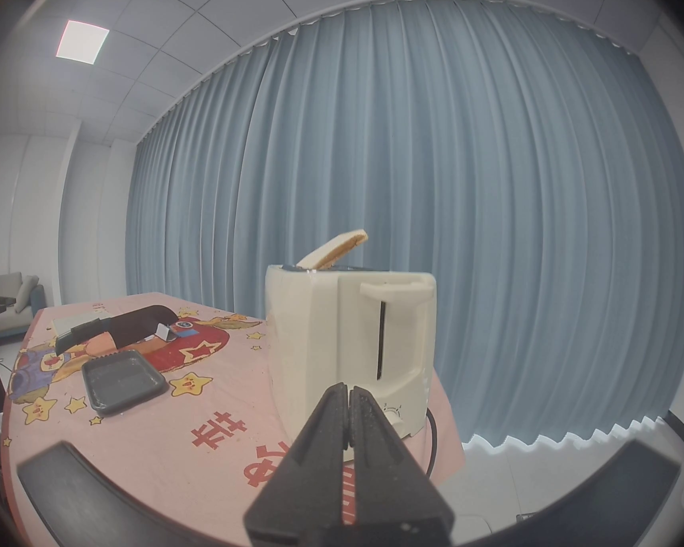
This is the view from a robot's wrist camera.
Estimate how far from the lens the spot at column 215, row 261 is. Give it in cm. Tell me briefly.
Maybe 132.2cm.
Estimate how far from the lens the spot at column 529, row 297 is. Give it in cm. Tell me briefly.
Maybe 68.6cm.
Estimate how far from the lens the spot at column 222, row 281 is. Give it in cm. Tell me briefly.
Maybe 130.0cm.
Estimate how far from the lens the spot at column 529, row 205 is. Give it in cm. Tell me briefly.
Maybe 66.8cm.
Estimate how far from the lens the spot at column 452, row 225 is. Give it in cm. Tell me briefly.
Maybe 80.8cm.
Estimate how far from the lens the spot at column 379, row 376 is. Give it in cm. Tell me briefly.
Maybe 14.2cm.
